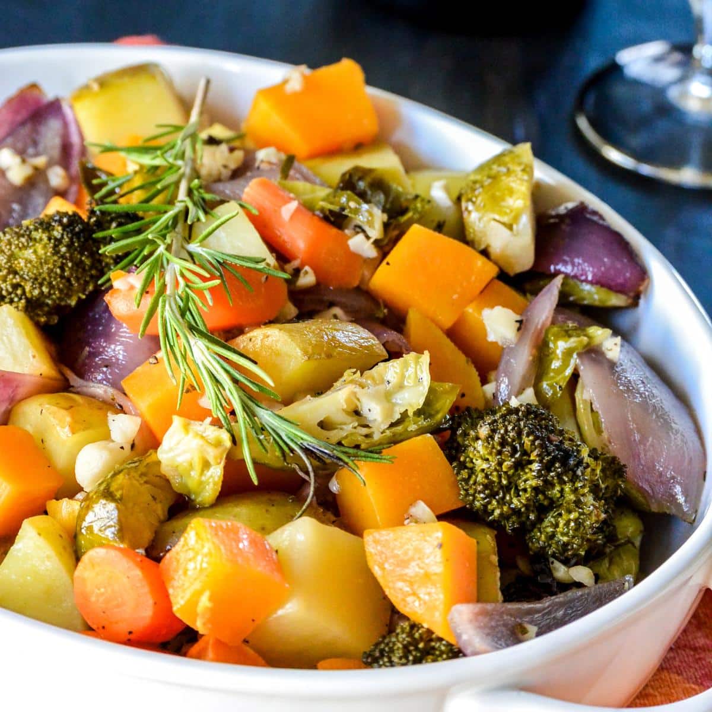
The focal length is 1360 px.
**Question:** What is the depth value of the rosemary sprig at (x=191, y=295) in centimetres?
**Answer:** 31.6

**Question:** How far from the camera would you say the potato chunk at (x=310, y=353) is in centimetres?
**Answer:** 31.8

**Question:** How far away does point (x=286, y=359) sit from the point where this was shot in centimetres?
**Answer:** 31.7

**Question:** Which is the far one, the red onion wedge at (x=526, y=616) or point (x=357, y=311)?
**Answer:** point (x=357, y=311)

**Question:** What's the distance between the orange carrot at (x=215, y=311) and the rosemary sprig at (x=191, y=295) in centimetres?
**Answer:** 1.5

